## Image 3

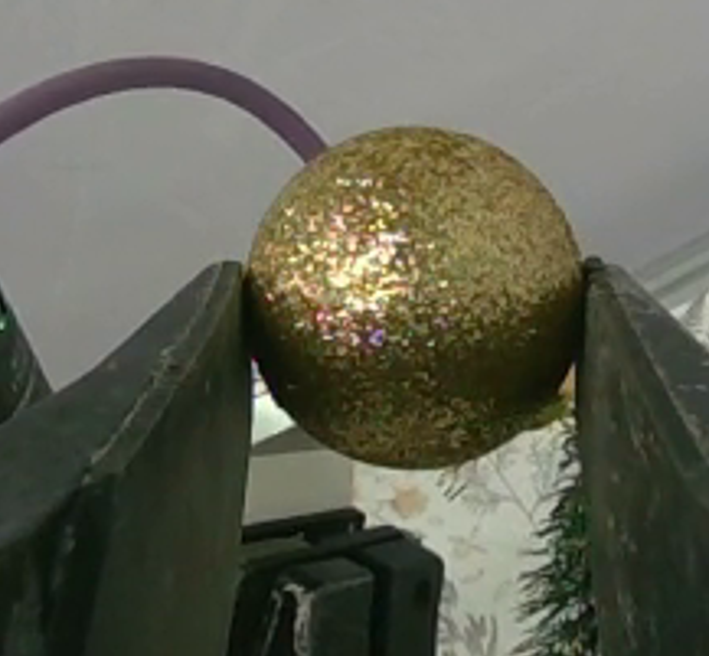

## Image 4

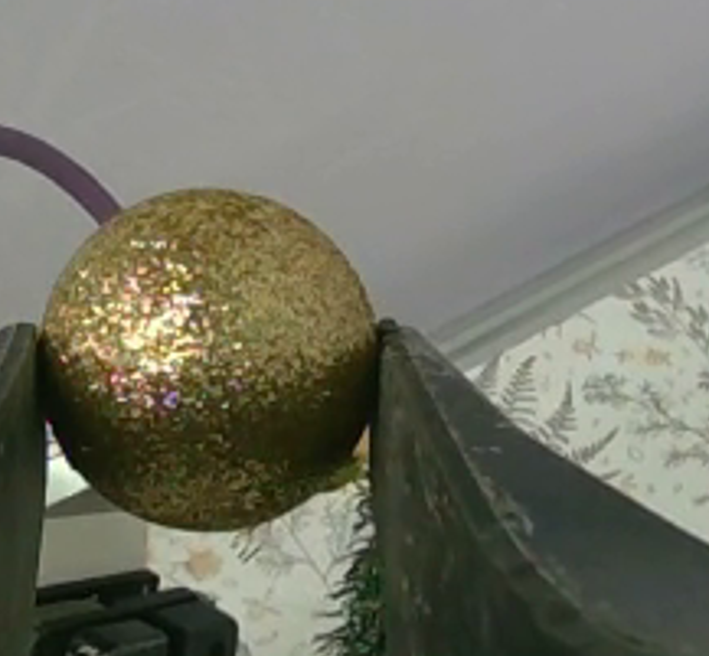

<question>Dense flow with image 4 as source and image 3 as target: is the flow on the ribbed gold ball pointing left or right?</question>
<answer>Right.</answer>
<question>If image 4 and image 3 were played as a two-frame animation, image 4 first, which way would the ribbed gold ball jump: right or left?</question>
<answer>Right.</answer>
